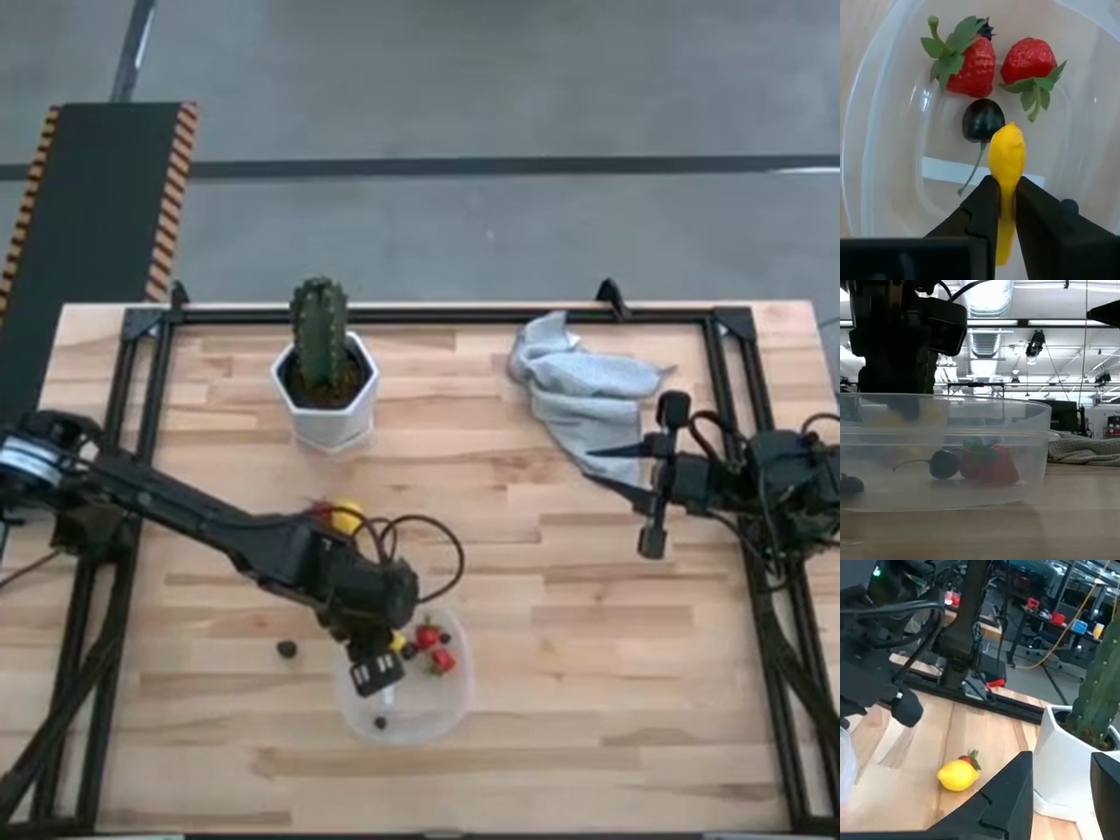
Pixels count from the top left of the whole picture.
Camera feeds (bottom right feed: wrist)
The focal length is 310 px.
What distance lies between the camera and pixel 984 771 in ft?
1.715

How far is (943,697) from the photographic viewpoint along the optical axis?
73.0 cm

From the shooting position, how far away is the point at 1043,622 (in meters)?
4.342

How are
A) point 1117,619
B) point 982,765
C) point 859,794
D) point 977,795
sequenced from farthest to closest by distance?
point 982,765 → point 859,794 → point 1117,619 → point 977,795

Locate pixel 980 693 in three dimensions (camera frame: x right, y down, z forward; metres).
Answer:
(0.003, -0.015, 0.747)

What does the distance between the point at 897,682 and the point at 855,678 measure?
0.047 m

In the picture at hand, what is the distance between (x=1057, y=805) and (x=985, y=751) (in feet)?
0.583

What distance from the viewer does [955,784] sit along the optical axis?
43.9 cm

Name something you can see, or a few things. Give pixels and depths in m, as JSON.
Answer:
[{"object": "yellow lemon", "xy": [958, 774], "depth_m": 0.440}]

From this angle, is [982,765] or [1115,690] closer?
[1115,690]

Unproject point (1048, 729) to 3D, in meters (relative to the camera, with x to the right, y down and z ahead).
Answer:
(0.100, 0.043, 0.442)

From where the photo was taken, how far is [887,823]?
376 millimetres

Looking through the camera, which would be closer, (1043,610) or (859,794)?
(859,794)

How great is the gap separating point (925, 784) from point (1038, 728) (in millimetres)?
361

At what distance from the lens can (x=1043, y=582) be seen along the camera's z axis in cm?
428.6

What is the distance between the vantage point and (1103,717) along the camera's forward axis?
0.431m

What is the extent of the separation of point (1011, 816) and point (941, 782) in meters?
0.394

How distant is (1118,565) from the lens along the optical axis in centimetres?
401.9
